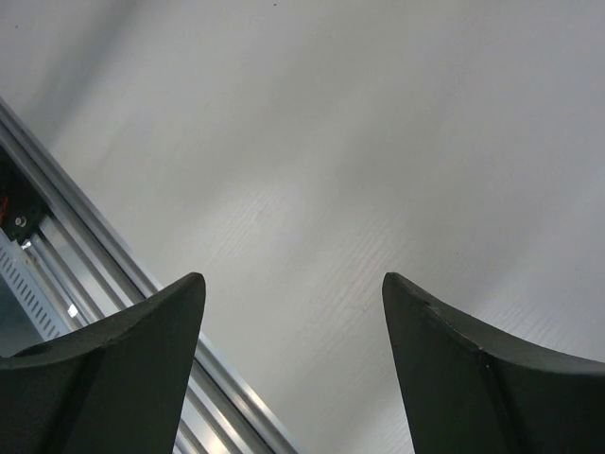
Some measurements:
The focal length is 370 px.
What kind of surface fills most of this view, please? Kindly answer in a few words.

A plain, pale, smooth tabletop

From the camera's point of view, is the surface at (203, 77) more than 18 centimetres away?

Yes

Along the camera's depth axis, how much farther is the table near (312, 113) than the surface at (495, 123) in centimetres?

6

Which is closer to where the photo was taken from, the surface at (292, 176) or the surface at (525, 223)?

surface at (525, 223)

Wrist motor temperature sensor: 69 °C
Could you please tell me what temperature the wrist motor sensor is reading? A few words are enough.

69 °C

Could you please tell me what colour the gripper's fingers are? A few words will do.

Black or dark grey

Okay, how far behind the surface at (346, 245) does the surface at (202, 251) sit in centimetres?

5

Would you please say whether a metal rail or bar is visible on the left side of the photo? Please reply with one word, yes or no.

Yes

